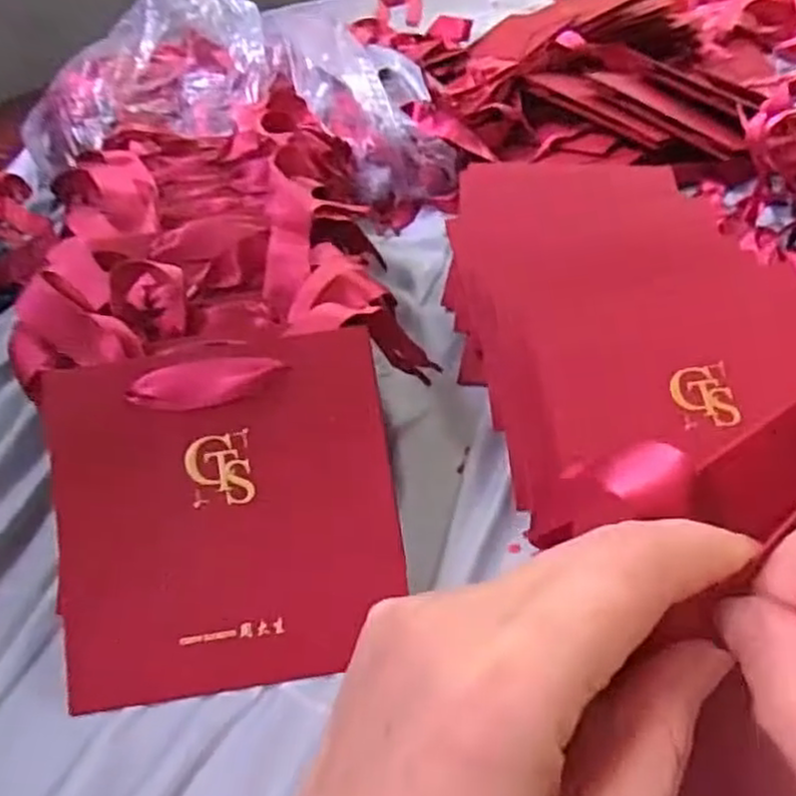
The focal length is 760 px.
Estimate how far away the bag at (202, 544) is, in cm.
32.0
